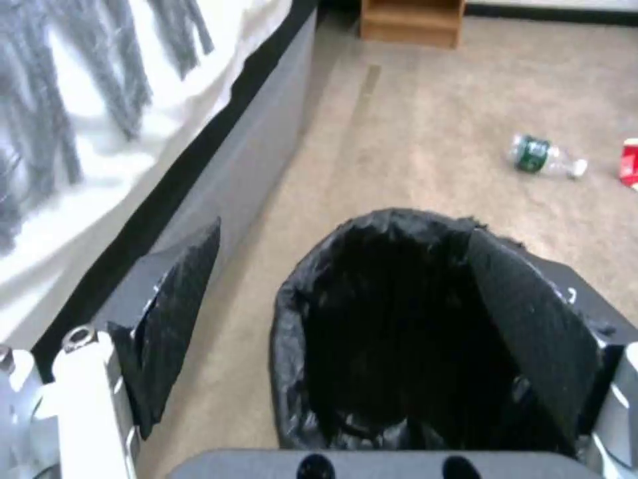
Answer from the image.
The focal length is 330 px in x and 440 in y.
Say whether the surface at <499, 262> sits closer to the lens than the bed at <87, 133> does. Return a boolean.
true

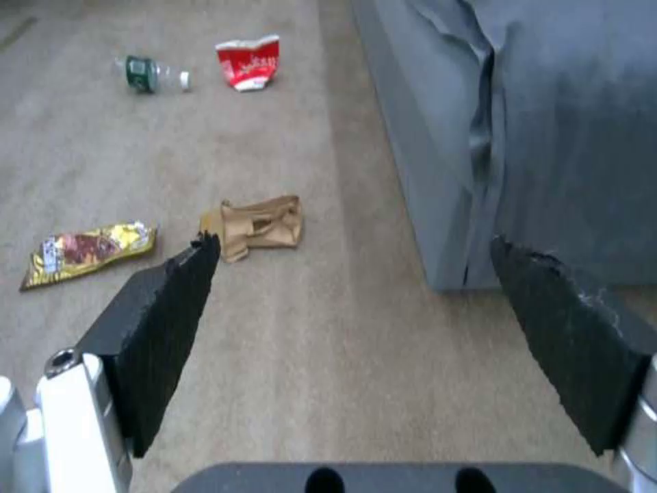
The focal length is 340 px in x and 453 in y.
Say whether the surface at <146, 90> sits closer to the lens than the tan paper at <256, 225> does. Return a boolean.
false

